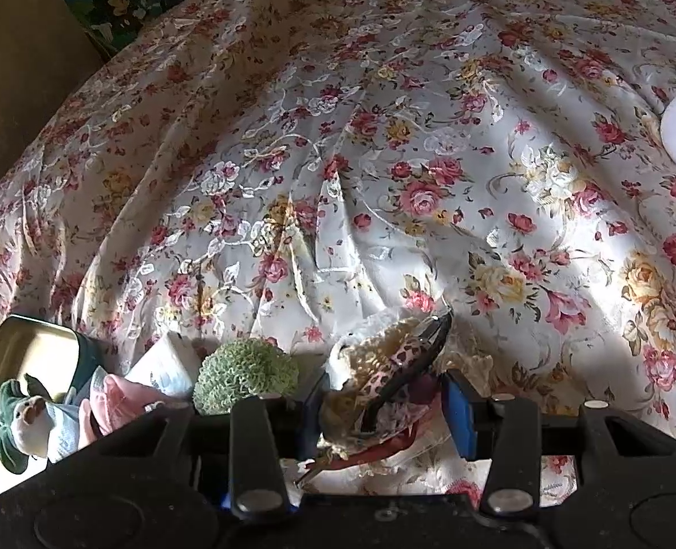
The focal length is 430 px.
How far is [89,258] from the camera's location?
388 mm

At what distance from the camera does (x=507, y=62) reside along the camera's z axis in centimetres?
30.2

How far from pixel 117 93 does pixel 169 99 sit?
109mm

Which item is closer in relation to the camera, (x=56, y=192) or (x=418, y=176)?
(x=418, y=176)

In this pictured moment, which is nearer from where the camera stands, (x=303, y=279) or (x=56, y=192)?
(x=303, y=279)

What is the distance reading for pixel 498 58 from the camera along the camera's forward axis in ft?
0.998

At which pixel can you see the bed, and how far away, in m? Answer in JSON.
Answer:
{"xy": [377, 155], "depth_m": 0.307}

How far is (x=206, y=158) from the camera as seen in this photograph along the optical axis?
0.397 meters

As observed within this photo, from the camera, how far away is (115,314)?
35.0 cm

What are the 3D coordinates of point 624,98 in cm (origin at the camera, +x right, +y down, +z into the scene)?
(21.7, -13.8, 25.6)

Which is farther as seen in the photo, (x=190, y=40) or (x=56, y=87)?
(x=56, y=87)

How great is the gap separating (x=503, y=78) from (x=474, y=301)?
0.187 m

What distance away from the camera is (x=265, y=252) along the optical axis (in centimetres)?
30.1

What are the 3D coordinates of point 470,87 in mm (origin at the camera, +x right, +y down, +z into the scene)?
(102, -150, 307)

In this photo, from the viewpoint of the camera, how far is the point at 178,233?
353 mm

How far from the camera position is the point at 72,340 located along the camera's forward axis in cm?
34.2

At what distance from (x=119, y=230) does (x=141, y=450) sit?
0.343 metres

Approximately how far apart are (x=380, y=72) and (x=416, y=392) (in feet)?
1.062
